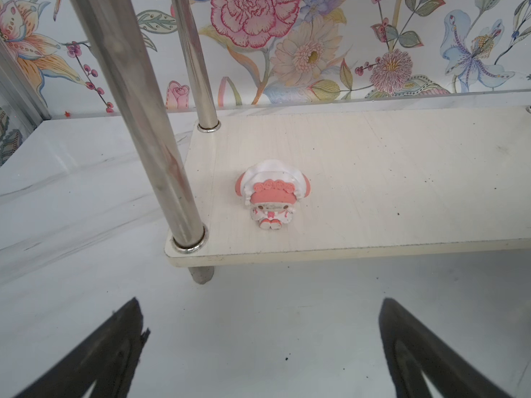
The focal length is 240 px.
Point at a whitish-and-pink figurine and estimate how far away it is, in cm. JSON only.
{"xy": [271, 185], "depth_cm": 18.1}
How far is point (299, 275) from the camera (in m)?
0.253
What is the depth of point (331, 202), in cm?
23.5
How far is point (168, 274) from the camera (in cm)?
25.5
